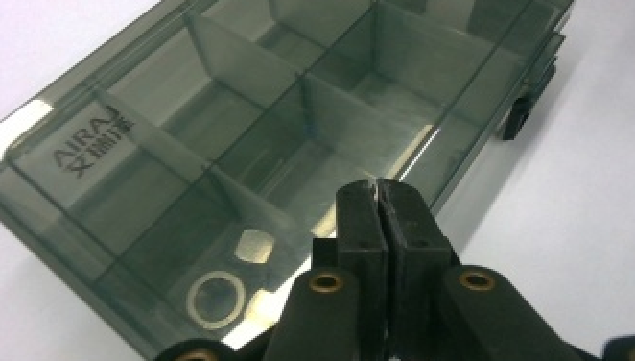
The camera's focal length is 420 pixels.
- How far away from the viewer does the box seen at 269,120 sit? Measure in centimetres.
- approx. 14.9 cm
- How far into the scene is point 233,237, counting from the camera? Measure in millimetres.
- approx. 165 mm
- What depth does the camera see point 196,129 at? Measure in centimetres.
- approx. 19.3 cm
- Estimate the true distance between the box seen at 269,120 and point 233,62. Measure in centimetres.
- approx. 4.6 cm
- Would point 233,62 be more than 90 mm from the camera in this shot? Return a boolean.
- true
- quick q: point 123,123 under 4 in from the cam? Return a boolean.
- false
